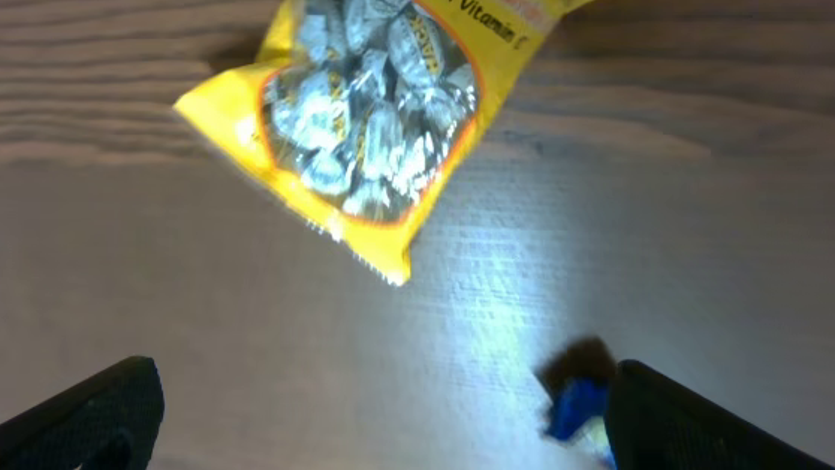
### Give me the depth of the bag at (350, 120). Reply in plain English.
It's roughly 16.6 cm from the lens.

### How far left or right should I steer the arm to line up with the bag? Reply in plain English.
About 0.9 cm left, I think.

### Up or down from the gripper's aim in the wrist cam: how far to the bag? Reply in plain English.
Estimate: 2.7 cm up.

